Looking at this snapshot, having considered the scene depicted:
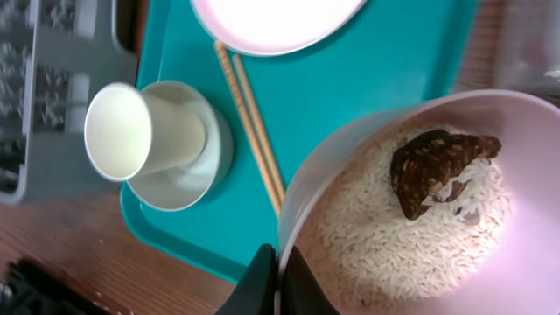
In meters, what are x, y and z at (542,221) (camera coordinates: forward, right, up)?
(0.121, 0.114, -0.028)

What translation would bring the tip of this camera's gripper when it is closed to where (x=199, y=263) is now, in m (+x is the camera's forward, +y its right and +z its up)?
(0.199, -0.081, -0.077)

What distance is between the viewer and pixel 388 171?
13.3 centimetres

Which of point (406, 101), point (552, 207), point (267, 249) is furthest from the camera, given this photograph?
point (406, 101)

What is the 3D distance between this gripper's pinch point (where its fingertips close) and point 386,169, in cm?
7.0

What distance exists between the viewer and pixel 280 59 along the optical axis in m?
0.270

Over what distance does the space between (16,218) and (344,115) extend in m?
0.504

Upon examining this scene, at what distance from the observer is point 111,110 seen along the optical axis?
23.0 cm

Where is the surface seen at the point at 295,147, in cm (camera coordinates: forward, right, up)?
(26.9, 1.7, 0.8)

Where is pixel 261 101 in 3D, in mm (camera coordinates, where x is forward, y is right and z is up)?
(279, -16, 53)

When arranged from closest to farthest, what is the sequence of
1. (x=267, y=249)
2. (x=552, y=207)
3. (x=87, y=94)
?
(x=267, y=249) → (x=552, y=207) → (x=87, y=94)

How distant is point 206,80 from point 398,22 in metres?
0.190

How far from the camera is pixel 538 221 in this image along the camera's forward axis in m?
0.122

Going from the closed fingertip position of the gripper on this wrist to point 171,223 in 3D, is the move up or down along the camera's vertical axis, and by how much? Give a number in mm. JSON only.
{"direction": "down", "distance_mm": 42}

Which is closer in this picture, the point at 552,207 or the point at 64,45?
the point at 552,207

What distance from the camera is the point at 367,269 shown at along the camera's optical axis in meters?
0.135

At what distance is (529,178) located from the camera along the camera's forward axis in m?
0.119

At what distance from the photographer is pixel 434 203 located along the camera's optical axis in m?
0.130

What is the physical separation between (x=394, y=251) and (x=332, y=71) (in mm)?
170

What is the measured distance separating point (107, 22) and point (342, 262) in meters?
0.324

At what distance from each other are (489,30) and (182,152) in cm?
26.7

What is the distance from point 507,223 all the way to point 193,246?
0.278 meters

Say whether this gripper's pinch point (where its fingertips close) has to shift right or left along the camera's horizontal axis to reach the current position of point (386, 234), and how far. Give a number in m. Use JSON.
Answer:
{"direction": "right", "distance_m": 0.052}

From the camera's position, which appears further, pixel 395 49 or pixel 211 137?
pixel 211 137

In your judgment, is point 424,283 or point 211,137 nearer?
point 424,283

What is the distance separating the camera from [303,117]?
0.265 meters

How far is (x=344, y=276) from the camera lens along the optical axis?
0.432 ft
